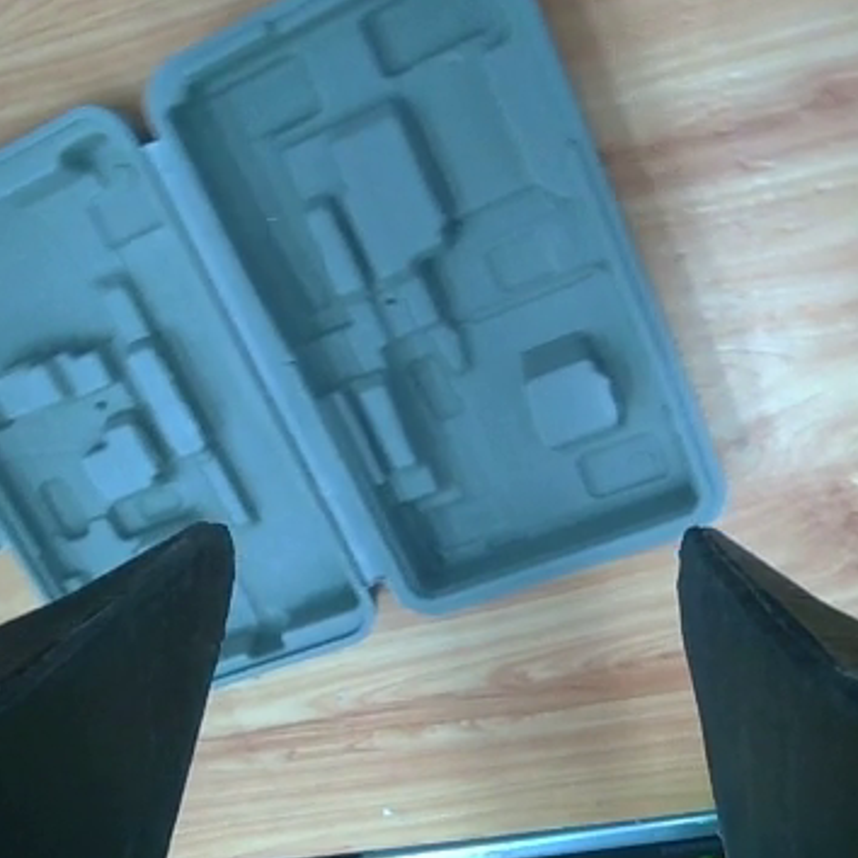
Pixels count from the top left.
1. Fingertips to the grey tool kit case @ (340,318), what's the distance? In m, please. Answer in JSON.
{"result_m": 0.178}
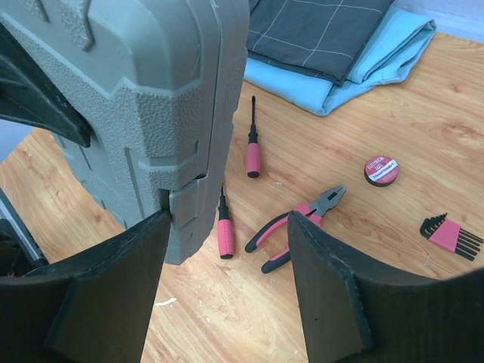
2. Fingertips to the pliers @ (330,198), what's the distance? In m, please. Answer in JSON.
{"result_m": 0.283}
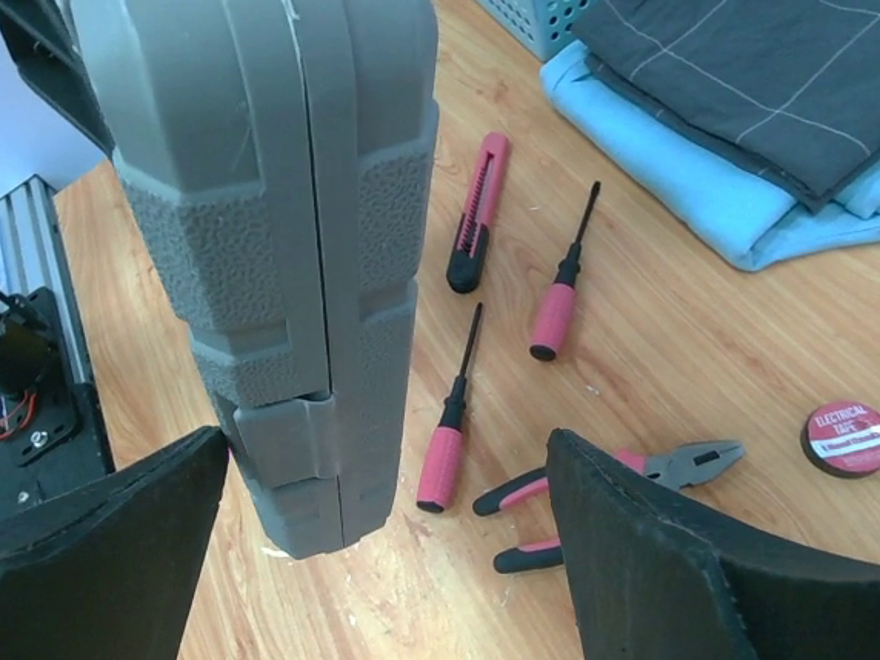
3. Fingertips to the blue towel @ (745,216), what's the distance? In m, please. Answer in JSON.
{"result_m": 0.352}
